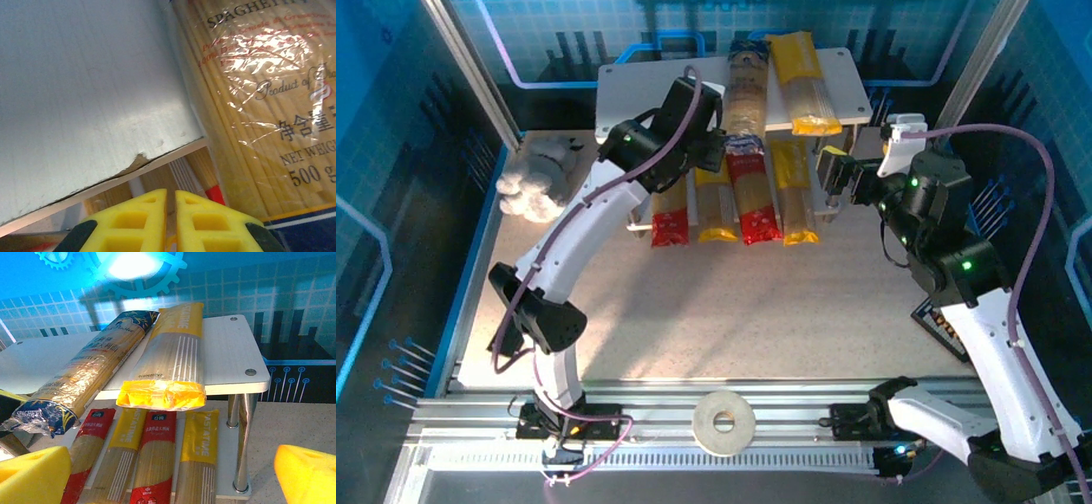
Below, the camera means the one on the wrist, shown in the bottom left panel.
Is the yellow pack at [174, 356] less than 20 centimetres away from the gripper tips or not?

Yep

